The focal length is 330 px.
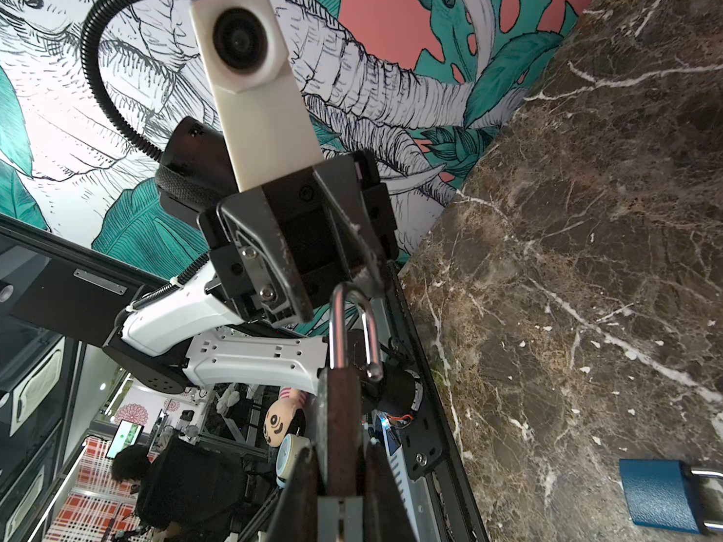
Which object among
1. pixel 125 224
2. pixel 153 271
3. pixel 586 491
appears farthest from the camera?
pixel 153 271

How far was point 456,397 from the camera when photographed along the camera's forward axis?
0.422m

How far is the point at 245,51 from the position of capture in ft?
0.466

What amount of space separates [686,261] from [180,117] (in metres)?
0.677

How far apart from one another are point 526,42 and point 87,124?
2.474 feet

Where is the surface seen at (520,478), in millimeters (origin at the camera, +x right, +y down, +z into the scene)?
(147, 182, 317)

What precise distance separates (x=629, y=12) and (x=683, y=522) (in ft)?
1.647

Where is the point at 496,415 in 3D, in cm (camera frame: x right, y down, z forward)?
(14.3, 14.6, 36.4)

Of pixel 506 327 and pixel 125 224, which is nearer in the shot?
pixel 506 327

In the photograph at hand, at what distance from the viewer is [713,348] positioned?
24.3 centimetres

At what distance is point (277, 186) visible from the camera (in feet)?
0.537

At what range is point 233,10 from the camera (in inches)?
5.22

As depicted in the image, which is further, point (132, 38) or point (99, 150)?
point (99, 150)

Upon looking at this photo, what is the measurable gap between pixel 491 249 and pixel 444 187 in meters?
0.239

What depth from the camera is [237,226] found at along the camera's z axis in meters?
0.140

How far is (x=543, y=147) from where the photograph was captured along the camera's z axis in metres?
0.464

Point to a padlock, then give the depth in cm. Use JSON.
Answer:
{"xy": [339, 413], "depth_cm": 8.3}

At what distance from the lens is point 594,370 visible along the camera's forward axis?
0.986 ft
